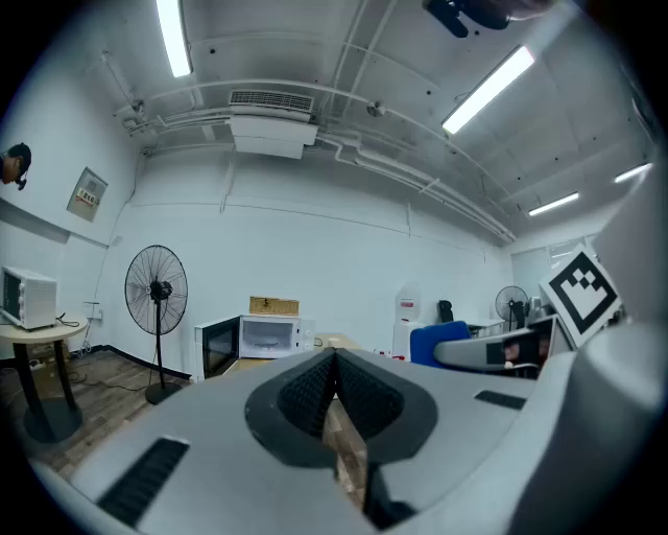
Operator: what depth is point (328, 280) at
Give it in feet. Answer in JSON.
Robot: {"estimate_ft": 6}
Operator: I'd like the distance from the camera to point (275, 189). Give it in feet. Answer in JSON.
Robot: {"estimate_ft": 6}
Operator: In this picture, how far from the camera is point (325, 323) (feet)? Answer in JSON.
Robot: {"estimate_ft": 6}
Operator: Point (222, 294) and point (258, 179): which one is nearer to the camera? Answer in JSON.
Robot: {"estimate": "point (222, 294)"}
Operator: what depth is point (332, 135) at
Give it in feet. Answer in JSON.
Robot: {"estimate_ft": 5}
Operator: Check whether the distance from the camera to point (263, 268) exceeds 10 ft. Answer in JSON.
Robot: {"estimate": false}
